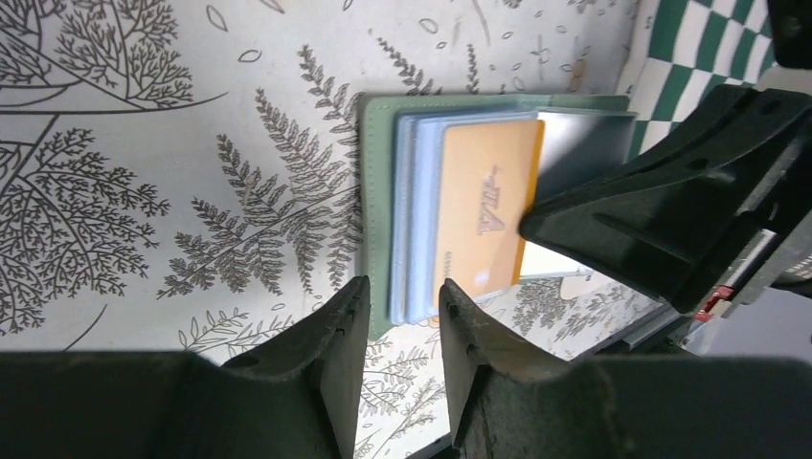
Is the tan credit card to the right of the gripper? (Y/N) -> Y.
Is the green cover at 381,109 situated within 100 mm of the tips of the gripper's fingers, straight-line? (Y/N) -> Y.
